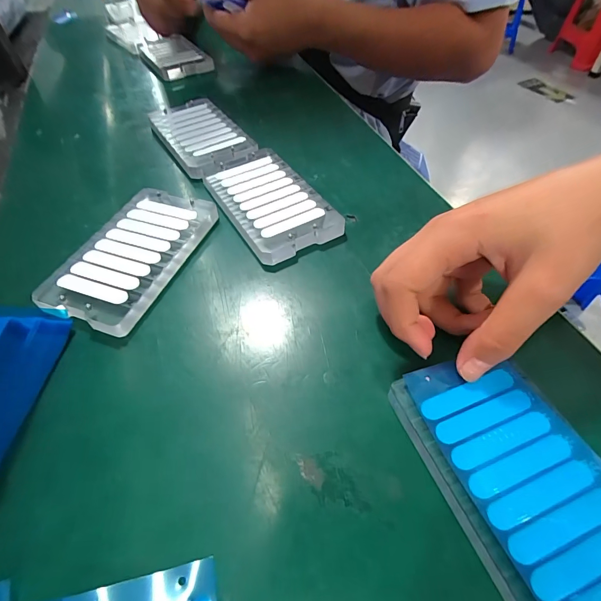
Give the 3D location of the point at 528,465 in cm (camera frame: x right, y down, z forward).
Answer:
(10.0, 7.3, 16.0)

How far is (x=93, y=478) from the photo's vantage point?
171mm

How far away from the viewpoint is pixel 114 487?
6.63 inches

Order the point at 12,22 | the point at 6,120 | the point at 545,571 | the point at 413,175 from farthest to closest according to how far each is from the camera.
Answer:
the point at 12,22
the point at 6,120
the point at 413,175
the point at 545,571

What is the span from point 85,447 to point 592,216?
0.258 metres

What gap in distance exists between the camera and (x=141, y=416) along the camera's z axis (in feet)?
0.618

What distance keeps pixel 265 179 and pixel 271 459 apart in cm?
21.5

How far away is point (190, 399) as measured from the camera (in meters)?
0.194

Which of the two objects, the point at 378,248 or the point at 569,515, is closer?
the point at 569,515

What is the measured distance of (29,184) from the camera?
1.052 feet

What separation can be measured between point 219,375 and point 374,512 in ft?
0.340

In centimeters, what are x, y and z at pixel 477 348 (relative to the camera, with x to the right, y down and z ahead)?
(8.6, 2.3, 17.5)

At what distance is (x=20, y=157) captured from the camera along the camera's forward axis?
1.151ft

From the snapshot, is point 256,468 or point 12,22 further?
point 12,22

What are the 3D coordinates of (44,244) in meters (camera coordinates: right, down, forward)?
(-0.194, -0.043, 0.275)

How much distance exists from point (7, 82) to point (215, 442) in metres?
0.532

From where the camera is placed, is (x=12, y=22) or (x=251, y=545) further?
(x=12, y=22)

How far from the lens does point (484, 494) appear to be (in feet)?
0.502

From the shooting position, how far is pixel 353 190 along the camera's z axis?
0.309 m

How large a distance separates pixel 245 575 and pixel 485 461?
113mm

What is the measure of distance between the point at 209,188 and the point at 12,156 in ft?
0.701

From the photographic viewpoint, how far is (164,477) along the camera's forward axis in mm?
170

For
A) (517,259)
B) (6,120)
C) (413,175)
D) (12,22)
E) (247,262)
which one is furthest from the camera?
(12,22)
